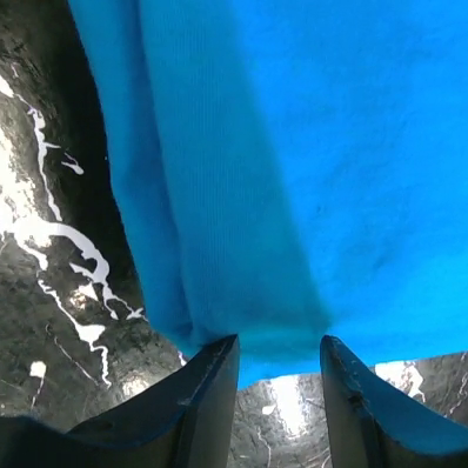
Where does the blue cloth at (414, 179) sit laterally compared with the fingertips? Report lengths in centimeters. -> Right: 3.6 centimeters
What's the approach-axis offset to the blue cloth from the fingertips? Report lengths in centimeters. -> ~1.6 centimeters
